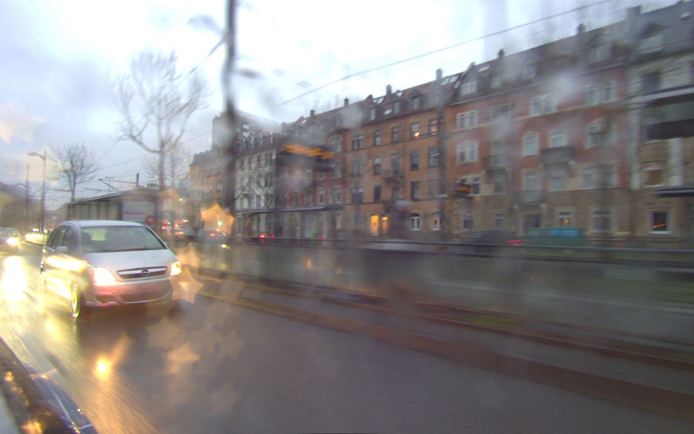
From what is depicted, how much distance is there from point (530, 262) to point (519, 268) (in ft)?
1.51

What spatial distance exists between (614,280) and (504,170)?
3486cm

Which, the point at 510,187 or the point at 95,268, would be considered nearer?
the point at 95,268

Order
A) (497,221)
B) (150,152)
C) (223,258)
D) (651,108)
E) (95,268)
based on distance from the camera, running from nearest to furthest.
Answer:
(651,108) → (95,268) → (223,258) → (150,152) → (497,221)

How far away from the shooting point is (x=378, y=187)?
45.9m

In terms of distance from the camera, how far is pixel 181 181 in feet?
123

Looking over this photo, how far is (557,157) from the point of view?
104 feet

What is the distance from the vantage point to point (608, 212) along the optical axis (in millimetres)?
13054

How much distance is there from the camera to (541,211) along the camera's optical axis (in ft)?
109

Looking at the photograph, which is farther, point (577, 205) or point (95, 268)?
point (577, 205)

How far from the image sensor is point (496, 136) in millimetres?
35980

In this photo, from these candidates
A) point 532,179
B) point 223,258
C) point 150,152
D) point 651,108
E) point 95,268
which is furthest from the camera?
point 532,179

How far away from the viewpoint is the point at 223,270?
8.57 metres

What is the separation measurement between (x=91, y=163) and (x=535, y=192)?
35.1 meters

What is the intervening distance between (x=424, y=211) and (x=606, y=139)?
28.5 metres

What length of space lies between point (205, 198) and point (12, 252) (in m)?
54.7

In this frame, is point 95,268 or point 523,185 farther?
point 523,185

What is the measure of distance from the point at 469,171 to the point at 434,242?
842 centimetres

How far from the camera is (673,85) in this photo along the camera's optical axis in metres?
3.58

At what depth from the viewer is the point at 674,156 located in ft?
89.5

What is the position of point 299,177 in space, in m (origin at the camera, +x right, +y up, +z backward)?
(-6.57, 5.80, -55.61)

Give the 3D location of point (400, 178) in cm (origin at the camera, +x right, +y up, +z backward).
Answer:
(694, 434, -4263)

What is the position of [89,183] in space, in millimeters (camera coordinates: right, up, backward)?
(-14980, 1865, -21399)
